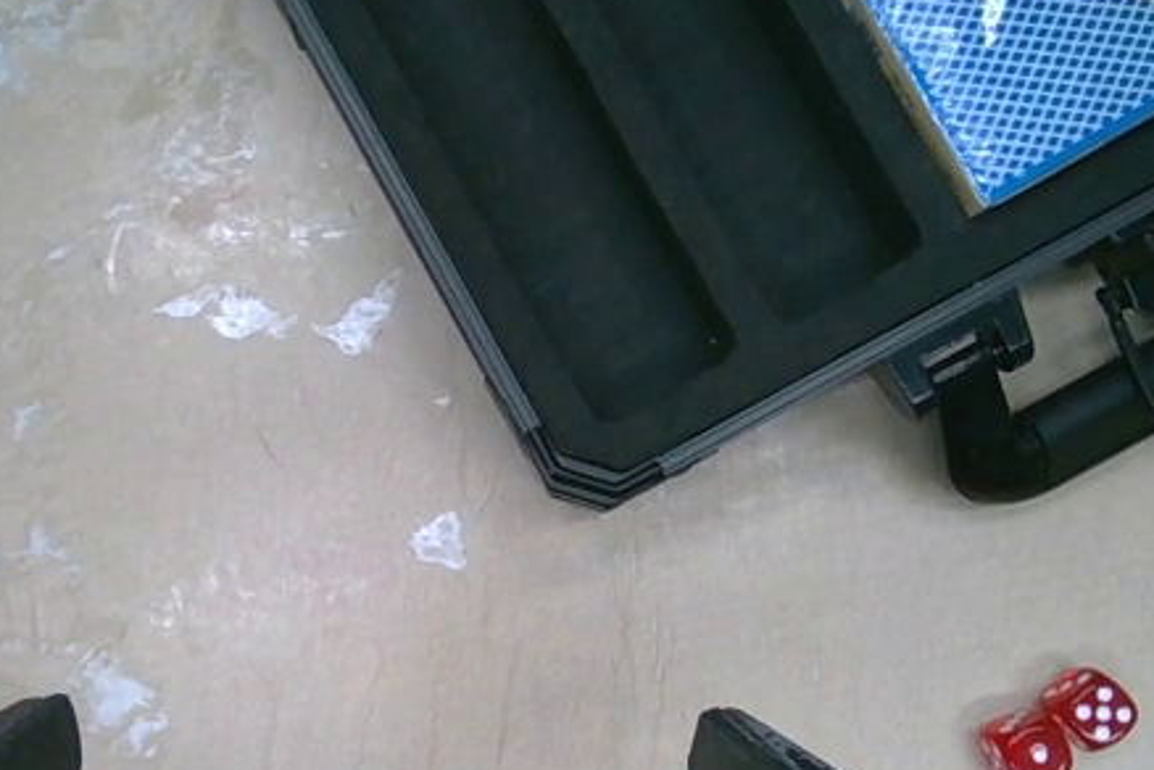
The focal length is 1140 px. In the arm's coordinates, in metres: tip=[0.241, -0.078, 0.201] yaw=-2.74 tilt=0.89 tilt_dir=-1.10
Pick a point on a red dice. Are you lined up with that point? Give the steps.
Red dice: at (1086, 702)
Where the gripper would land if lowered vertically: (467, 654)
Offset right in the picture ≈ 0.171 m
Offset up in the picture ≈ -0.011 m
Picture right, in the arm's axes = (cos(yaw), sin(yaw)) = (cos(-2.74), sin(-2.74)) = (-0.920, -0.391)
Picture up, in the arm's axes = (-sin(yaw), cos(yaw)) = (0.391, -0.920)
Move = offset right × picture right + offset up × picture up = 0.171 × (-0.920, -0.391) + (-0.011) × (0.391, -0.920) = (-0.162, -0.057) m
Goal = tip + move = (0.241, -0.078) + (-0.162, -0.057) = (0.079, -0.135) m
Distance to move = √((-0.162)² + (-0.057)²) = 0.172 m
Lined up (within 0.02 m)? 0.172 ≥ 0.02, so no
